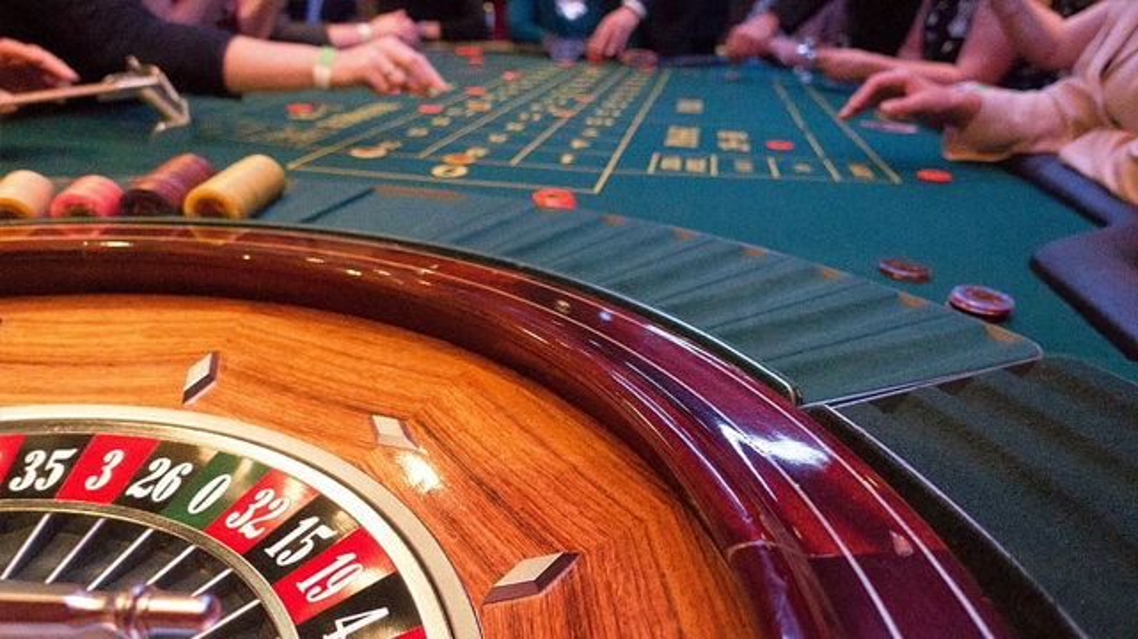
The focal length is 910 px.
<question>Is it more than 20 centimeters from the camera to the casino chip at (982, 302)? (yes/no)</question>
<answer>Yes.</answer>
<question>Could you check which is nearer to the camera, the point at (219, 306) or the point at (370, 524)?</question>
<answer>The point at (370, 524).</answer>
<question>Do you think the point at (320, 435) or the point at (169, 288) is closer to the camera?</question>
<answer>The point at (320, 435).</answer>
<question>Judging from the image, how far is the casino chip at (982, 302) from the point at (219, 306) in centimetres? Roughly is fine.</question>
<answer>About 42 centimeters.</answer>
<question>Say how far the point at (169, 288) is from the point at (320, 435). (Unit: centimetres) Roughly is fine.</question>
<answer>About 16 centimeters.</answer>
